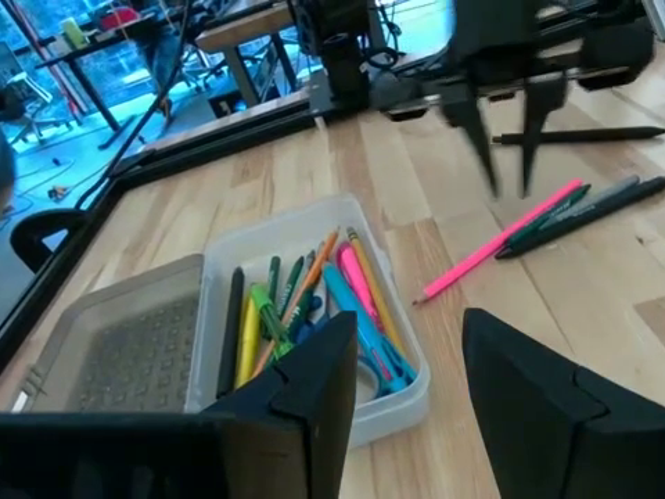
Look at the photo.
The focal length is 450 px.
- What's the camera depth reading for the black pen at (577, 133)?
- Approx. 392 mm
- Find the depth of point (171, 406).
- Approx. 307 mm
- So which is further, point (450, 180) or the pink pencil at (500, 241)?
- Point (450, 180)
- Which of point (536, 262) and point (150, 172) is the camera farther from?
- Point (150, 172)
